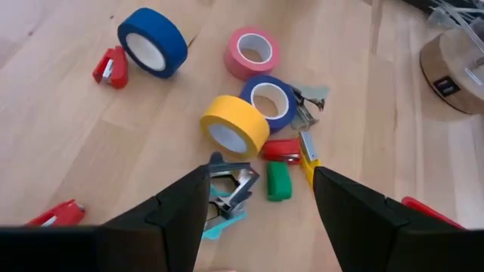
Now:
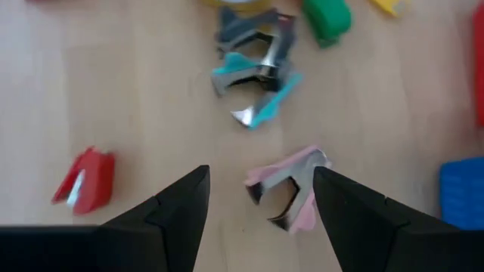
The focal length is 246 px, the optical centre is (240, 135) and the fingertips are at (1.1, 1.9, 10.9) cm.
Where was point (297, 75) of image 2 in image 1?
[245, 213]
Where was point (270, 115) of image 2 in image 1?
[214, 235]
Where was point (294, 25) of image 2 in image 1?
[256, 180]
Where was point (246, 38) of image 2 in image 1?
[222, 175]
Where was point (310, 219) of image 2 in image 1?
out of view
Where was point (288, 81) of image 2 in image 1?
[237, 215]
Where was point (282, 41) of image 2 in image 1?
[243, 189]
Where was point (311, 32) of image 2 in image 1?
[265, 189]
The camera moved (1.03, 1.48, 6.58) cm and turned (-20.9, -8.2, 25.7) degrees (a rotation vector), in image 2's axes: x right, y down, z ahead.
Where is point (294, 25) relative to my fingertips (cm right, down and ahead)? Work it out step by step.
Same point in image 1: (256, 180)
Lens distortion: small
With the camera's turn undone = (256, 180) rotated by (20.9, 8.2, -25.7) degrees = (290, 72)
Parallax in y = 72 − 25 = 47 px
Pixels from centre = 72 − 135 = -63 px
Depth = (focal length × move down − pixels from centre × move ahead) ÷ parallax = (246 × 1.48 − (-63) × 6.58) ÷ 47 = (364.08 − (-414.54)) ÷ 47 = 778.62 ÷ 47 = 16.6 cm
Right of the camera = (x − centre x) × depth ÷ focal length = (294 − 240) × 16.6 ÷ 246 = 3.6 cm
Down from the camera = (y − centre y) × depth ÷ focal length = (25 − 135) × 16.6 ÷ 246 = -7.4 cm
From the fingertips = (right, down, depth) − fingertips = (3.6, -7.4, 16.6) − (1.1, 1.9, 10.9) = (2.5, -9.3, 5.7) cm
If I closed now, would that point be between the fingertips? no
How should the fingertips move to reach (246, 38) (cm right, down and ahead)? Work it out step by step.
Same point in image 1: (222, 175)
Lens distortion: small
With the camera's turn undone = (222, 175) rotated by (20.9, 8.2, -25.7) degrees = (256, 83)
Parallax in y = 83 − 38 = 45 px
Pixels from centre = 83 − 135 = -52 px
Depth = (focal length × move down − pixels from centre × move ahead) ÷ parallax = (246 × 1.48 − (-52) × 6.58) ÷ 45 = (364.08 − (-342.16)) ÷ 45 = 706.24 ÷ 45 = 15.7 cm
Right of the camera = (x − centre x) × depth ÷ focal length = (246 − 240) × 15.7 ÷ 246 = 0.4 cm
Down from the camera = (y − centre y) × depth ÷ focal length = (38 − 135) × 15.7 ÷ 246 = -6.2 cm
From the fingertips = (right, down, depth) − fingertips = (0.4, -6.2, 15.7) − (1.1, 1.9, 10.9) = (-0.7, -8.1, 4.8) cm
If I closed now, would that point be between the fingertips? no
